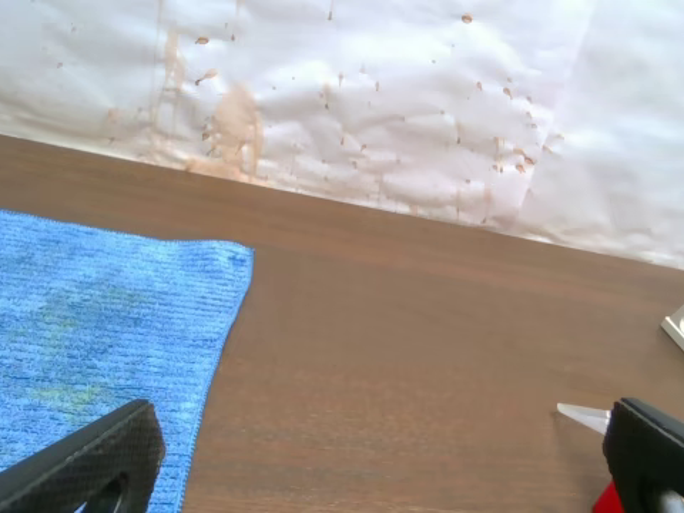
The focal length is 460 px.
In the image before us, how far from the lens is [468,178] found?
61.9 cm

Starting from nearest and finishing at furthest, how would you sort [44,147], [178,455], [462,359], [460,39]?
1. [178,455]
2. [462,359]
3. [460,39]
4. [44,147]

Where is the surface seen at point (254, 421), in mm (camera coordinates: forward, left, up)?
(299, 56, -106)

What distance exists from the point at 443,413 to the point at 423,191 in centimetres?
36.2

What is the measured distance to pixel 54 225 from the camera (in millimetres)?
441

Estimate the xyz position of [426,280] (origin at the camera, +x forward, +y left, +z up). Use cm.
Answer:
(49.7, -9.3, -2.6)

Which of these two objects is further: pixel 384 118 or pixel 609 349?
pixel 384 118

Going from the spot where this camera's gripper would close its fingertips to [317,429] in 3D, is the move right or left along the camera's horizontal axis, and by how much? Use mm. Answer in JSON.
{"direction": "left", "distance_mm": 22}

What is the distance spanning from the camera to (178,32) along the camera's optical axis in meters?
0.551

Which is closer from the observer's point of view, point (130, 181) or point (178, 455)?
point (178, 455)

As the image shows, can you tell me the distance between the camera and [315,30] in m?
0.547

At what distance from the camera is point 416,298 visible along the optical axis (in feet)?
1.513

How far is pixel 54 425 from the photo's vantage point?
0.271 meters

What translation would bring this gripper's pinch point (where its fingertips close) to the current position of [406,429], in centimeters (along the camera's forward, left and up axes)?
(21.9, -3.9, -8.3)

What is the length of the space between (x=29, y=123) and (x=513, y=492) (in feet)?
2.192

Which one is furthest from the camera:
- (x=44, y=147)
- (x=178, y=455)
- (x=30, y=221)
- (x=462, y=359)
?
(x=44, y=147)

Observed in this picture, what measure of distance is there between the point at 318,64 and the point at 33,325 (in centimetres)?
40.8

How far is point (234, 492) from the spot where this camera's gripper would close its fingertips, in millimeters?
197

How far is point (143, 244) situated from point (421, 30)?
1.286 feet

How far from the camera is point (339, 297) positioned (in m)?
0.436

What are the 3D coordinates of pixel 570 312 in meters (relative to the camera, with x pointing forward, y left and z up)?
(0.496, -0.254, -0.063)

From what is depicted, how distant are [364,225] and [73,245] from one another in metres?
0.310

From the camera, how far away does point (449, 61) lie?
55.6 cm

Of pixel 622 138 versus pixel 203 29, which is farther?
pixel 622 138

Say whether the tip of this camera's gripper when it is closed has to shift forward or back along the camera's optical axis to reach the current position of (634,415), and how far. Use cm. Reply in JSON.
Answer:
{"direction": "back", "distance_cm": 1.7}

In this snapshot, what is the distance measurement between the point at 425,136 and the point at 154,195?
33.7 centimetres

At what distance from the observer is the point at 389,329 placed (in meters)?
0.408
